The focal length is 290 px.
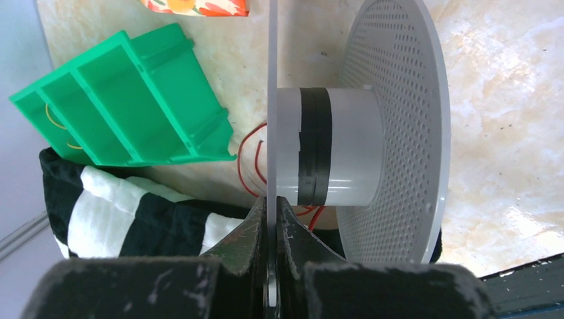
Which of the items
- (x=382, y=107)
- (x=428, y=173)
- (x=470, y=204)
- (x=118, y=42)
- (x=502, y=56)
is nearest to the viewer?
(x=428, y=173)

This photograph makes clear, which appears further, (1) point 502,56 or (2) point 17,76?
(2) point 17,76

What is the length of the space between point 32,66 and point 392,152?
63.0cm

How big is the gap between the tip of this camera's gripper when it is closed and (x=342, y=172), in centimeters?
4.5

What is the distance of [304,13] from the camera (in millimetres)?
254

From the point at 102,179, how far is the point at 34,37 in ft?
0.849

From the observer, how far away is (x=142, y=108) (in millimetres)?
385

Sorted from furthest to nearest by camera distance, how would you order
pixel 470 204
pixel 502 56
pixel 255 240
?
pixel 470 204 > pixel 502 56 > pixel 255 240

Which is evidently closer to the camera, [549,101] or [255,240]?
[255,240]

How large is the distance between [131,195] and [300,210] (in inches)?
11.30

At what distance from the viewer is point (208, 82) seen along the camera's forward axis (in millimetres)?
354

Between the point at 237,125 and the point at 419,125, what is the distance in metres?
0.283

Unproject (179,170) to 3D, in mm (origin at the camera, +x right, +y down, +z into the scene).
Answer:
(-184, 16, 513)

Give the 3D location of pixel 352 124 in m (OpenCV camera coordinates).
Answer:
(0.040, -0.021, 0.163)

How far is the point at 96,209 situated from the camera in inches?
19.07

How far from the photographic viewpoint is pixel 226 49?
0.313m

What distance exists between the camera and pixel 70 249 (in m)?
0.499

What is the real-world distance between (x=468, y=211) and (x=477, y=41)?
17.5cm

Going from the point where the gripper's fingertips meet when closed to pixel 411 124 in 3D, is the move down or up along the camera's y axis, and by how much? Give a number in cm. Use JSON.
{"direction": "up", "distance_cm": 3.7}

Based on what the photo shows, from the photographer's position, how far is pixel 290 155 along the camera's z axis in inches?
6.43

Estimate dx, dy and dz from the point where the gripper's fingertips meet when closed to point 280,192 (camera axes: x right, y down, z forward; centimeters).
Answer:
(0.3, -0.2, 2.6)

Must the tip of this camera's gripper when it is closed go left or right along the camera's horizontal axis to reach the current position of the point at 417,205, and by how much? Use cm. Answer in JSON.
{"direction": "right", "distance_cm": 6.3}

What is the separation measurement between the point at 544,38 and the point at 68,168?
64.1 centimetres

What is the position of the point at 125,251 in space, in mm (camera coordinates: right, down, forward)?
(-236, 136, 430)

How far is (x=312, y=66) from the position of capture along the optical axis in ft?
0.921

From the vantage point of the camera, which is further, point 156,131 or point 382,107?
point 156,131

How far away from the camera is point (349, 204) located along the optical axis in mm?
187
